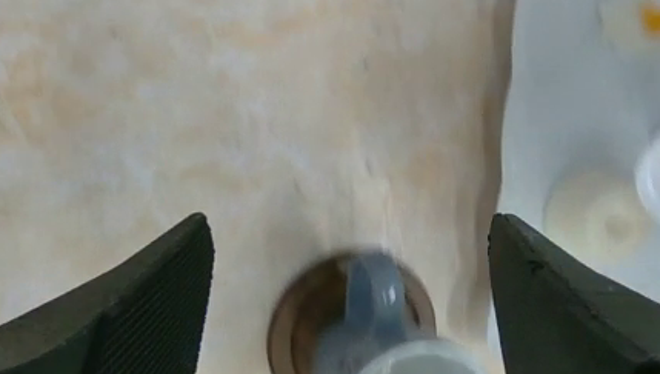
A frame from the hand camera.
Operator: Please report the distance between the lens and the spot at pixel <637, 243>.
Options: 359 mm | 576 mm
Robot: 359 mm
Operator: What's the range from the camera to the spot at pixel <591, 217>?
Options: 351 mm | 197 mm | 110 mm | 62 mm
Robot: 351 mm
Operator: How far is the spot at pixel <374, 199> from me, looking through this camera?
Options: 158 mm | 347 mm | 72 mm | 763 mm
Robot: 347 mm
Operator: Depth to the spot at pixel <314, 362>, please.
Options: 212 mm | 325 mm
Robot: 325 mm
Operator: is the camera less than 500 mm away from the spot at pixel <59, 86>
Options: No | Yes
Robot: Yes
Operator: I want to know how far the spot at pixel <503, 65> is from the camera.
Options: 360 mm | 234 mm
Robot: 360 mm
